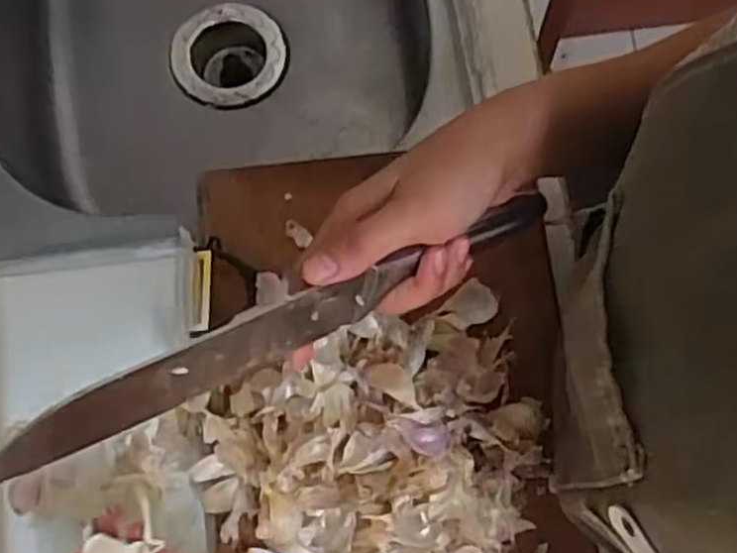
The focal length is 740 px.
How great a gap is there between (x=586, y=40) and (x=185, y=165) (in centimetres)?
120.7

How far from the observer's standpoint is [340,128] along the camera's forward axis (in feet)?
2.283

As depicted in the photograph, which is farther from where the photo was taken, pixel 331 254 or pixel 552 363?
pixel 552 363

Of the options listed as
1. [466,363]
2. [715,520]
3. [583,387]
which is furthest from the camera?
[466,363]

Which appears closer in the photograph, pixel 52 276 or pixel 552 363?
pixel 552 363

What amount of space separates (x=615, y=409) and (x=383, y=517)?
0.160 m

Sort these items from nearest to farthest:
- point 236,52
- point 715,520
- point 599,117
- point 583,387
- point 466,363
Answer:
point 715,520 < point 583,387 < point 599,117 < point 466,363 < point 236,52

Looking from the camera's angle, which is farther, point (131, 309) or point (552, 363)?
point (131, 309)

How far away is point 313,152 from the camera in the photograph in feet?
2.271

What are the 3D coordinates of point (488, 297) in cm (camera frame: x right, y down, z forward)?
(7.6, 1.4, 46.5)

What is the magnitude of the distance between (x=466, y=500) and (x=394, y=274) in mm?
145

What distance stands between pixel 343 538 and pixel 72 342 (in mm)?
236

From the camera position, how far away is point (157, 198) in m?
0.665

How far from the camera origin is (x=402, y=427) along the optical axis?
38.0 cm

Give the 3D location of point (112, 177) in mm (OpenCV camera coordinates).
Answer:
(-216, -82, 647)

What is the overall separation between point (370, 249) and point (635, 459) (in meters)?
0.140

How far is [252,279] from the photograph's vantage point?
480 millimetres

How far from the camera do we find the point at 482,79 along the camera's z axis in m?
0.564

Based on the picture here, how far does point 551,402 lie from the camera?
44.6 centimetres

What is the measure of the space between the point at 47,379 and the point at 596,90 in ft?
1.247

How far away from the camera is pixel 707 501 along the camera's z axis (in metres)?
0.237

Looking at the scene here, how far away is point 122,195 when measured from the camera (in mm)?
656

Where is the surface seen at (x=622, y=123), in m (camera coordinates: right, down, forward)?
(0.126, -0.075, 0.369)
